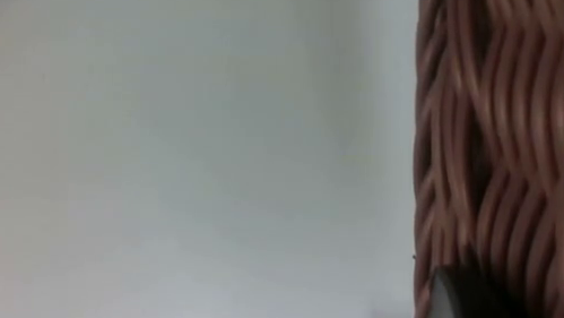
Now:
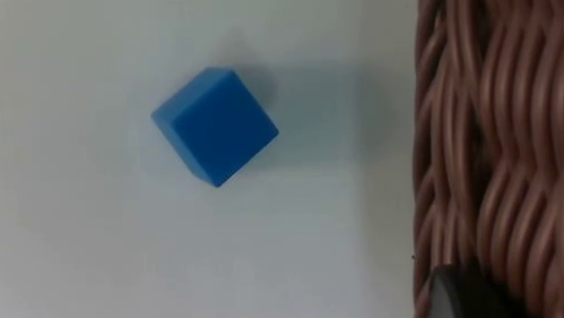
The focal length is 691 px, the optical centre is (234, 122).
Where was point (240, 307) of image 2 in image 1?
out of view
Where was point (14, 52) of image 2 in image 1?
out of view
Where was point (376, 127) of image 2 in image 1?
out of view
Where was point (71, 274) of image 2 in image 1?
out of view
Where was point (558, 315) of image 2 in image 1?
on the gripper
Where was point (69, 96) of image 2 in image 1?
out of view
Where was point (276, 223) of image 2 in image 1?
out of view
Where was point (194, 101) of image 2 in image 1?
out of view
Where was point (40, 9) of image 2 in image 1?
out of view
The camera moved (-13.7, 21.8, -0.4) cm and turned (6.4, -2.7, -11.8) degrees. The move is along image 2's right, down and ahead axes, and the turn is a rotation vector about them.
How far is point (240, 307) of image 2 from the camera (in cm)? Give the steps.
Same point in image 1: out of view, so can't triangulate
Estimated depth ≈ 27.7 cm
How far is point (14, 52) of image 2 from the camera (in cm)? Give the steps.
Same point in image 1: out of view, so can't triangulate
Estimated depth ≈ 24.2 cm
